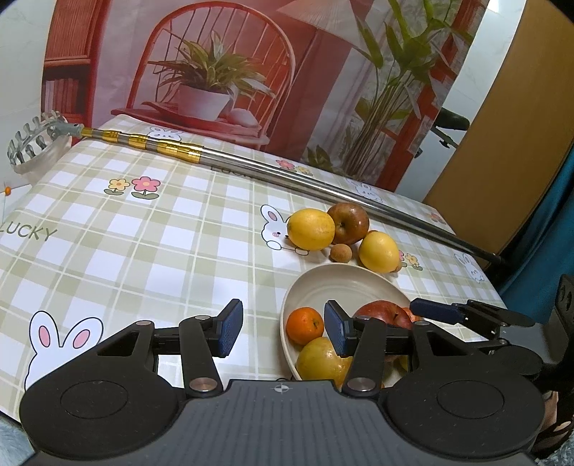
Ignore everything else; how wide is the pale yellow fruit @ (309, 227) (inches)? 2.4 in
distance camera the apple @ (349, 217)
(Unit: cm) 36.2 cm
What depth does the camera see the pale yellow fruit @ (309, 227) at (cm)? 32.6 cm
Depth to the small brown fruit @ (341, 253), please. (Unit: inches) 13.8 in
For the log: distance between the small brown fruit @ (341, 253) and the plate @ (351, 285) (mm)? 49 mm
